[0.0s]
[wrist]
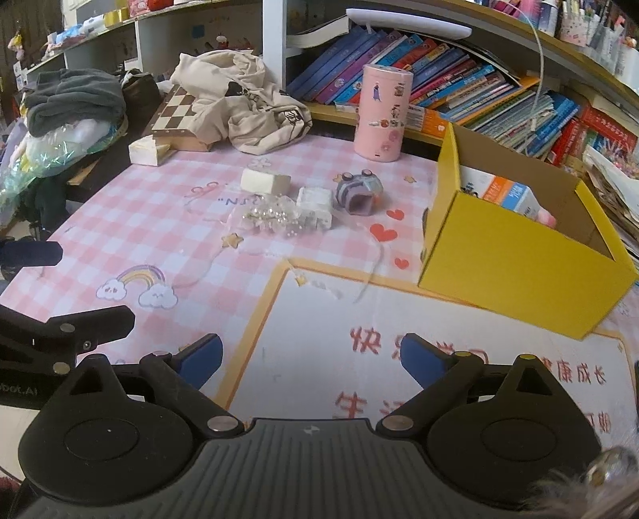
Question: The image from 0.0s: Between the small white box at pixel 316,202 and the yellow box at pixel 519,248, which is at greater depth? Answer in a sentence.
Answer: The small white box is the more distant one.

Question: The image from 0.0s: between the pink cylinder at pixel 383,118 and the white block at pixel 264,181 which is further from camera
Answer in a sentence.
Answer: It would be the pink cylinder.

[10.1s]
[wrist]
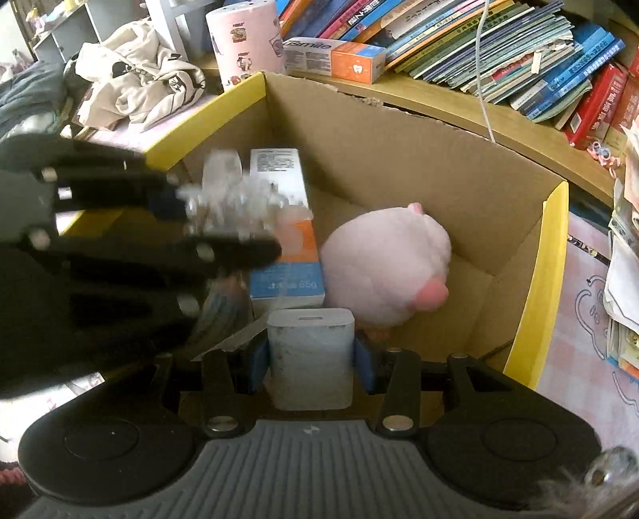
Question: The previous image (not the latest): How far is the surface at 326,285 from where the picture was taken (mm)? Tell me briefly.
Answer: Depth: 296 millimeters.

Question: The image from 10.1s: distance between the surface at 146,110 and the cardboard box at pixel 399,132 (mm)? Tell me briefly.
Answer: Close to 435 millimeters.

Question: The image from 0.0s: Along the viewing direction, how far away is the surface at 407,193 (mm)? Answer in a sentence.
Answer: Its depth is about 425 millimeters.

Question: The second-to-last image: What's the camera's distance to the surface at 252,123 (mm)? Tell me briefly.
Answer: 472 millimeters, roughly.

